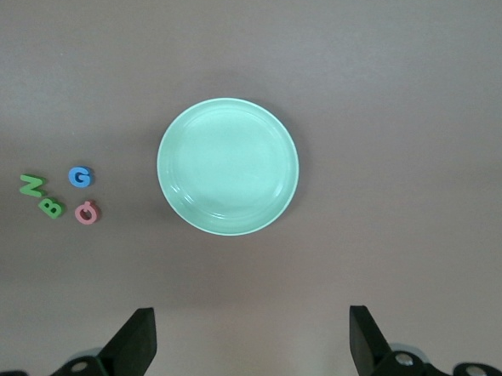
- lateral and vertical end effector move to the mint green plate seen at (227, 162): 2.1 in to the left and 2.6 in up
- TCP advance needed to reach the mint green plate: 13.0 in
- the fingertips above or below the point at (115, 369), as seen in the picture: above
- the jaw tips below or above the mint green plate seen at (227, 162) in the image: below
